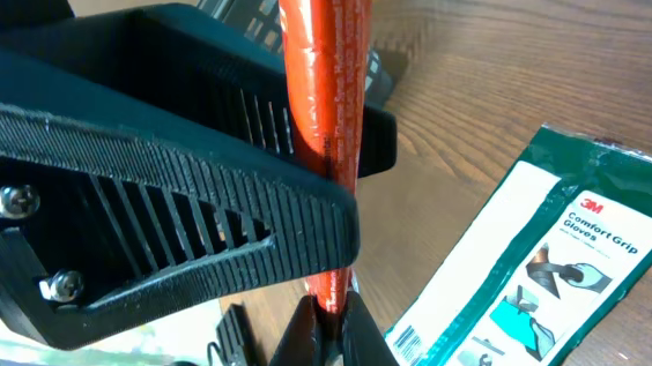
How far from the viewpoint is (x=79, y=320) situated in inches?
3.23

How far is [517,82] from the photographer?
0.414 meters

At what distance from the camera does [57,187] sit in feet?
0.242

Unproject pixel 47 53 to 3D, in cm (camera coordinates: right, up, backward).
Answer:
(-6.4, 3.0, -8.5)

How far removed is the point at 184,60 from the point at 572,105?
0.373 meters

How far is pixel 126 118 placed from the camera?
62mm

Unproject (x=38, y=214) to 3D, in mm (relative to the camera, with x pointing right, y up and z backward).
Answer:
(-58, -6, -74)

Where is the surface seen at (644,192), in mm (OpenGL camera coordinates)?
(240, -7, -282)

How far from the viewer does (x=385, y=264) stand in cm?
45.6

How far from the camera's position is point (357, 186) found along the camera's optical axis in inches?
21.97

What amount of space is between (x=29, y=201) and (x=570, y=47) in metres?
0.459

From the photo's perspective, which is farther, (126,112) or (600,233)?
(600,233)

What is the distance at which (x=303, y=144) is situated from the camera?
0.213 ft

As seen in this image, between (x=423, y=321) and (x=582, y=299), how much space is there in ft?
0.464

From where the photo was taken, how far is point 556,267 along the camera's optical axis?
29.5 centimetres

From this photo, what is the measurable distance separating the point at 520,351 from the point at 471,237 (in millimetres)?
113

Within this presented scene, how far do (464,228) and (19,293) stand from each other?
37.8 cm

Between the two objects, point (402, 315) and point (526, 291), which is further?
point (402, 315)

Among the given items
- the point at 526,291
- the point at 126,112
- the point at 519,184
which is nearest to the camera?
the point at 126,112

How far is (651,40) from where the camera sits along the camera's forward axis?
0.326m

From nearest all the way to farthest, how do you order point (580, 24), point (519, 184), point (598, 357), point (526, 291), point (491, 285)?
1. point (598, 357)
2. point (526, 291)
3. point (491, 285)
4. point (519, 184)
5. point (580, 24)

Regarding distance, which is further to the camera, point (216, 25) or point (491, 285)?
point (491, 285)
